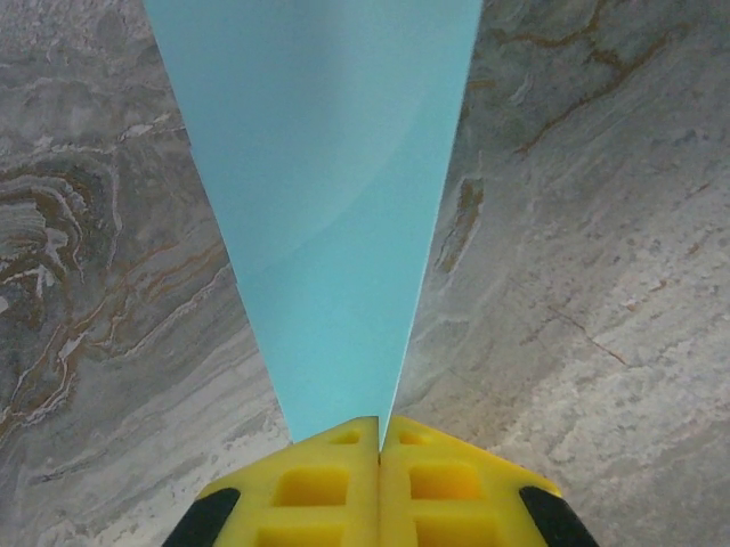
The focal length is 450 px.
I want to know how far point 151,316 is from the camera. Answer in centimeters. about 12.4 centimeters
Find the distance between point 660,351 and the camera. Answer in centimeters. about 9.8 centimeters
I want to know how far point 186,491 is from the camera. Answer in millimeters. about 117 millimeters
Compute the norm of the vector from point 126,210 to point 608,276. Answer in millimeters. about 130 millimeters
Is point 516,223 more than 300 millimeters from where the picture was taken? no
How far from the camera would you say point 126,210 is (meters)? about 0.129 meters
